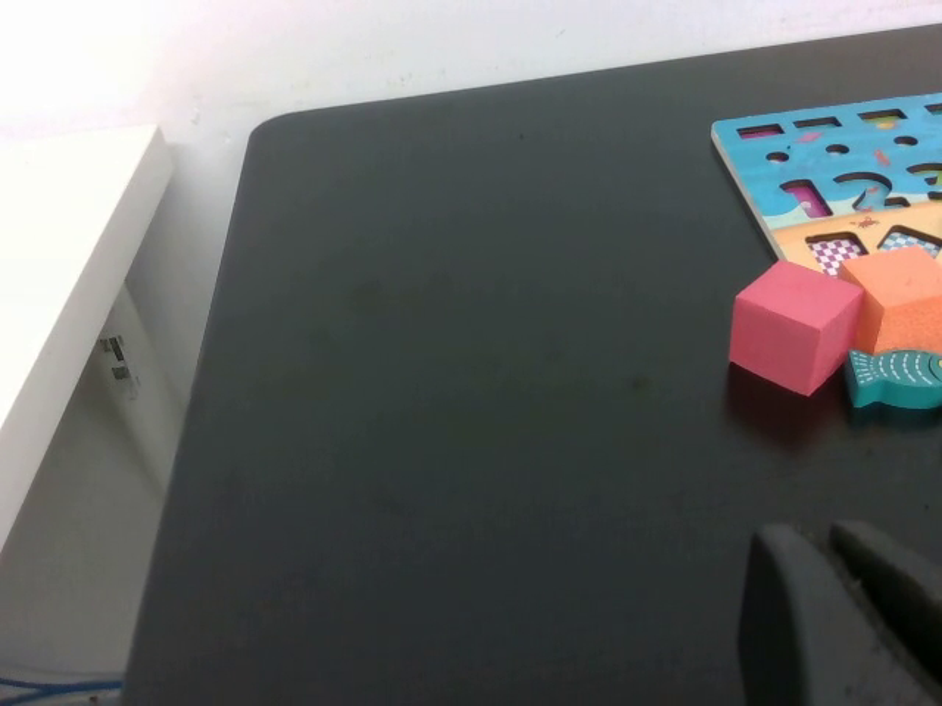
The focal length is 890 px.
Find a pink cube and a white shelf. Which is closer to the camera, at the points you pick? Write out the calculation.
Pink cube: at (795, 327), depth ≈ 34.7 cm
White shelf: at (75, 265), depth ≈ 49.6 cm
Compare the depths: 34.7 < 49.6
Closer: pink cube
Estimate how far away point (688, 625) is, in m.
0.290
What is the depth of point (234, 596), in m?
0.318
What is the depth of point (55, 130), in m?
0.635
